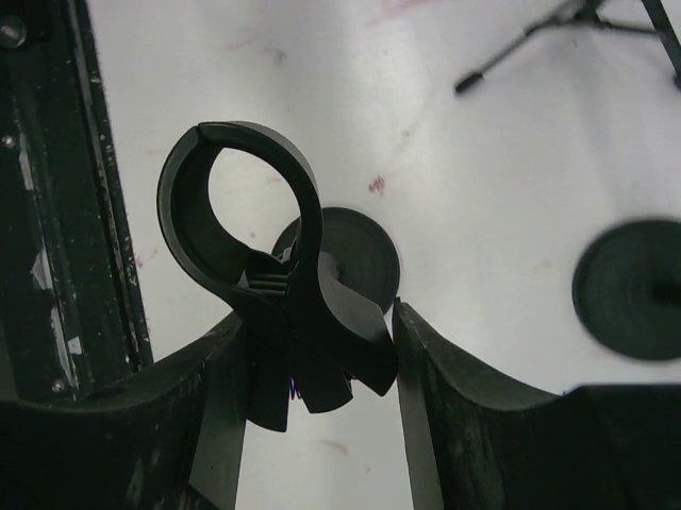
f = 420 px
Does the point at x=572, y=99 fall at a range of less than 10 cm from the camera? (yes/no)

No.

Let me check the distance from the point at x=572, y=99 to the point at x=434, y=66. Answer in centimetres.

About 11.5 cm.

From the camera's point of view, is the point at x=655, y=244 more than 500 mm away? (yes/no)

No.

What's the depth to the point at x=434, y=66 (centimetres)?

Estimated at 34.8 cm.

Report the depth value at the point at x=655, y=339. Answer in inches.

Close to 12.5 in.

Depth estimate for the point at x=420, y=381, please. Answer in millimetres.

Roughly 89 mm from the viewpoint.

